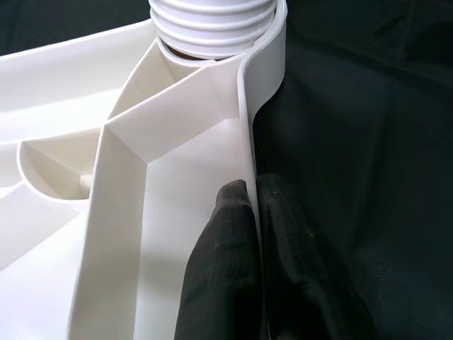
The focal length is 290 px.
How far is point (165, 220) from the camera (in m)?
0.133
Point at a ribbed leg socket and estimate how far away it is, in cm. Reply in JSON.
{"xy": [213, 24], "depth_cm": 9.6}
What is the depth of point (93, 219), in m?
0.111
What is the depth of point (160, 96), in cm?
12.1
